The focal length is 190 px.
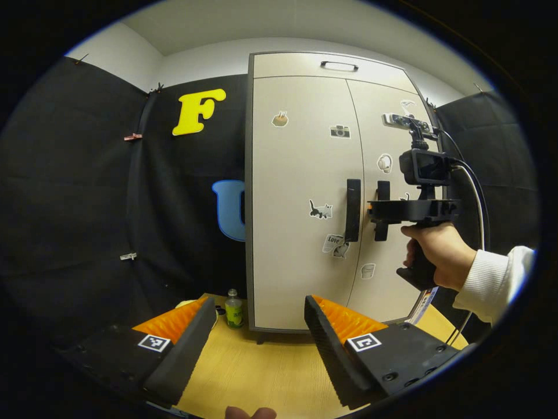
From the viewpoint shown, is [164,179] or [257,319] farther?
[164,179]

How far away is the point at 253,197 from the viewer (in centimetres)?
42.2

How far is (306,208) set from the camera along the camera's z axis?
1.367ft

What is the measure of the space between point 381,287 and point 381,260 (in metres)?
0.097

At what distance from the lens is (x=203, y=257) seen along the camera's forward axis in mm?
852

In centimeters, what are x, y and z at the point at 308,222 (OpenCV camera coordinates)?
(6.7, 3.2, 42.0)

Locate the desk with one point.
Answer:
(259, 373)

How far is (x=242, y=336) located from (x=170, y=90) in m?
1.507

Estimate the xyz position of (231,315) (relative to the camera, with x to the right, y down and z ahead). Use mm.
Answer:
(-166, 449, 576)

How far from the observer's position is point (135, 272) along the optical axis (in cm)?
76.0

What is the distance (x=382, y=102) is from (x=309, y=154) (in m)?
0.295

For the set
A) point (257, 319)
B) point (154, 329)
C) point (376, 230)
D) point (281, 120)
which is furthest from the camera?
point (257, 319)

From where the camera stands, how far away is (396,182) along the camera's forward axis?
0.387 metres

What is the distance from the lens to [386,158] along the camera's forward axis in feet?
1.267

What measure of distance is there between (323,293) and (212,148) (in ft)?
2.655

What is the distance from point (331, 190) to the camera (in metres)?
0.408

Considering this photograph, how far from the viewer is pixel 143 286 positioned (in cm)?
78.6

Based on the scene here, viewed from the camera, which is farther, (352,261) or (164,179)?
(164,179)
